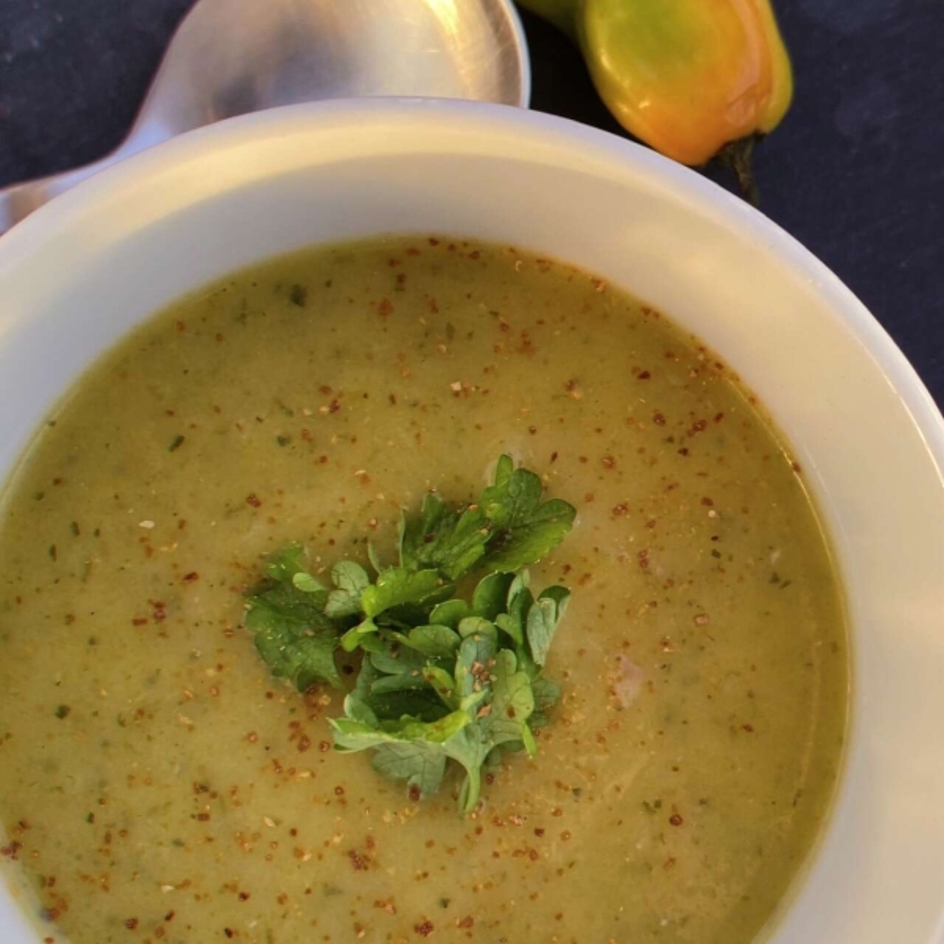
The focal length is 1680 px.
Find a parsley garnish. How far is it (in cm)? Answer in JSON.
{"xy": [428, 633], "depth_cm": 25.1}
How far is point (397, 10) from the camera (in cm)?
27.9
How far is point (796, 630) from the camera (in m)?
0.274
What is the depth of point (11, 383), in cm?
25.5
